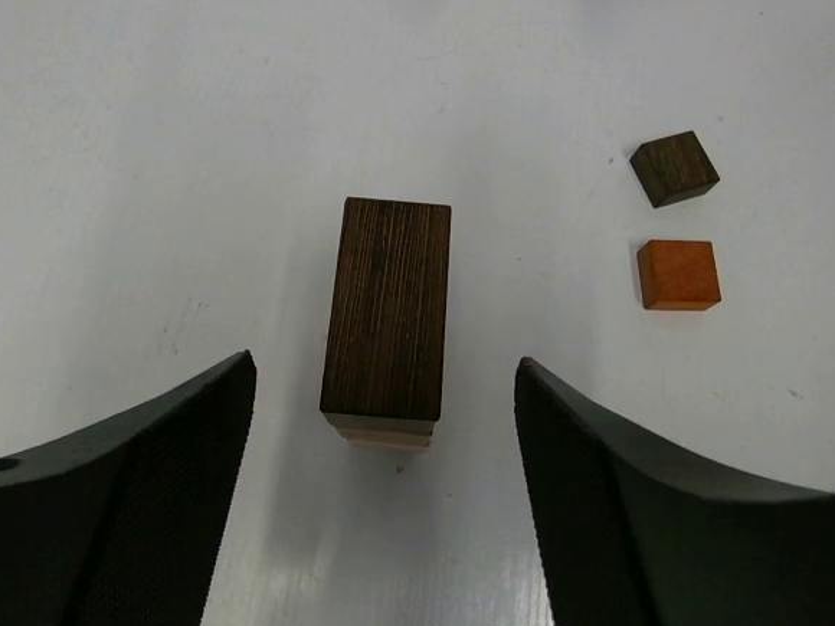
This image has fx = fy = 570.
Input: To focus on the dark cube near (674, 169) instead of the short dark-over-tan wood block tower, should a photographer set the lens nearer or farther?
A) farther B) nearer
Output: A)
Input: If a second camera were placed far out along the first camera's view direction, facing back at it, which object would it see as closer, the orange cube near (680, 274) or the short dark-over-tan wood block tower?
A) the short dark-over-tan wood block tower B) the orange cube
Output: B)
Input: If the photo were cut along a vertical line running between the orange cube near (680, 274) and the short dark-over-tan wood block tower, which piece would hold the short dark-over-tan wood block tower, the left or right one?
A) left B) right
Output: A)
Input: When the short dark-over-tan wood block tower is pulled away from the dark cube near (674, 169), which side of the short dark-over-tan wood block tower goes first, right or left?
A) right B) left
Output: B)
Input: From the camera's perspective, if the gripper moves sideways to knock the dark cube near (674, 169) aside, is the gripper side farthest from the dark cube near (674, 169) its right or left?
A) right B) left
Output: B)
